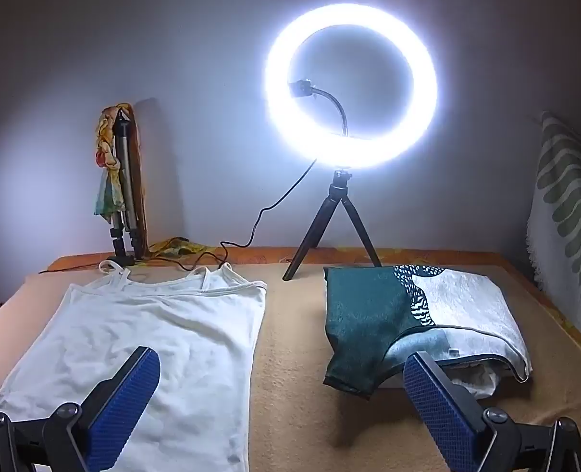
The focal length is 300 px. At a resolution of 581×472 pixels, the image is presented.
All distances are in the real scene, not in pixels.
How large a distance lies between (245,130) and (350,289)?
36.5 cm

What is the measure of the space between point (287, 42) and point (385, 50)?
200 mm

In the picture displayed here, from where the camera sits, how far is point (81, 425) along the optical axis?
50 mm

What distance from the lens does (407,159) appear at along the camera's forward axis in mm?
574

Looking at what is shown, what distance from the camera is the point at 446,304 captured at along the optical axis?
36.7 centimetres

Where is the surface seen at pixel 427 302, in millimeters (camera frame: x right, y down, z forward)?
(187, 86, 364)

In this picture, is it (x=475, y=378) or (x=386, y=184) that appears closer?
(x=475, y=378)

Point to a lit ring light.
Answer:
[352, 85]

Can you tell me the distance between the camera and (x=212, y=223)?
621 mm

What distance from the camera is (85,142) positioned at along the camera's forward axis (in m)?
0.529

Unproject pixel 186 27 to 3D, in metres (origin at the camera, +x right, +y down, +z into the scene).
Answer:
(-0.197, -0.421, 0.453)

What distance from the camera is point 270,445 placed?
228 mm

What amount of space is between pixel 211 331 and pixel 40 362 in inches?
10.60

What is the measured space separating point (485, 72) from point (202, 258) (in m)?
0.759

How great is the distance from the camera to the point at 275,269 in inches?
21.32

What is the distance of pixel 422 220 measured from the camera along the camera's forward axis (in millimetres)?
628

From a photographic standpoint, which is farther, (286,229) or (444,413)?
(286,229)

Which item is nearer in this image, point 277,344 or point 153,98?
point 277,344
